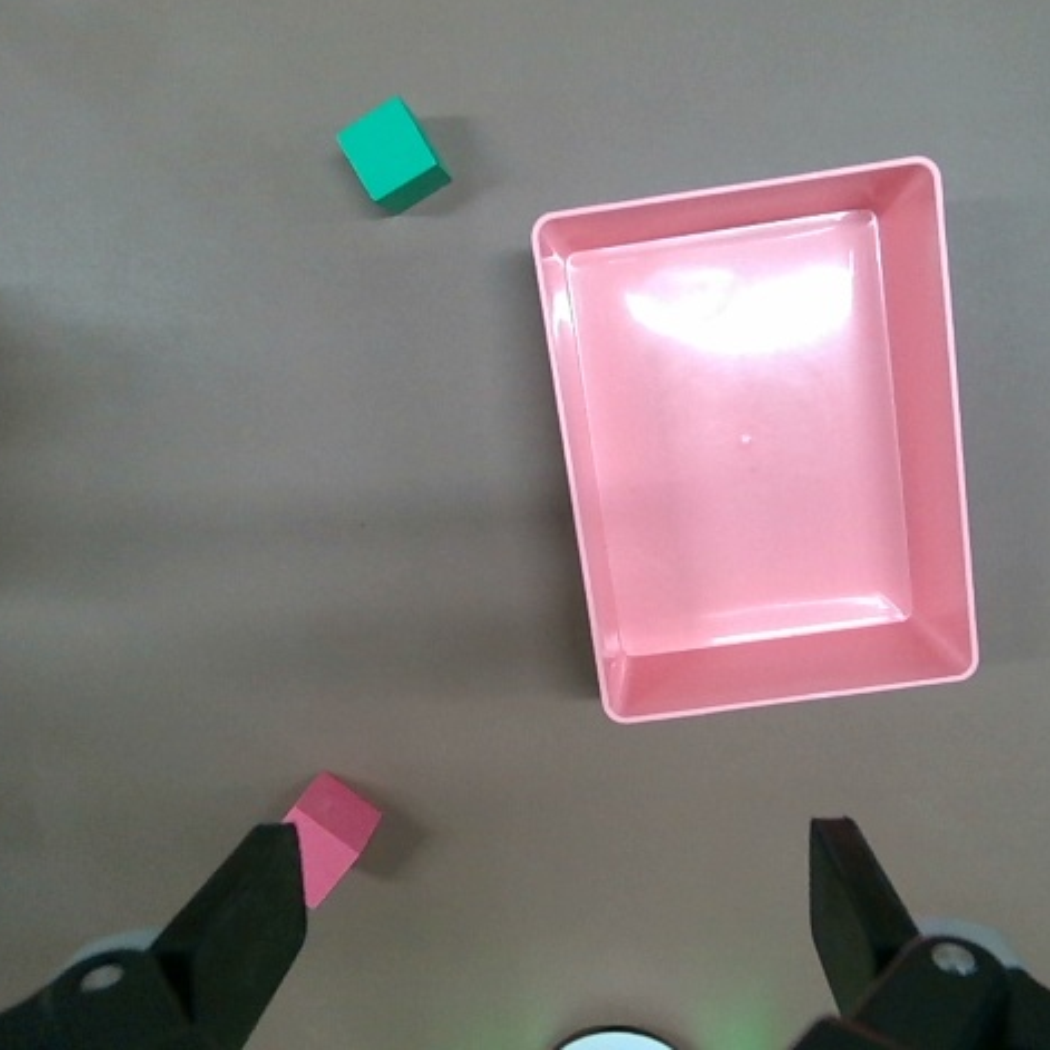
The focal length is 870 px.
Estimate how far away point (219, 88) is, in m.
0.595
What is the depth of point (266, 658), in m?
0.671
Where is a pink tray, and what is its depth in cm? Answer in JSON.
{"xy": [754, 342], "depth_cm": 61.1}
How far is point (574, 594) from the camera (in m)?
0.651
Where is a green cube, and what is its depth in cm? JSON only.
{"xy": [389, 148], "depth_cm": 55.3}
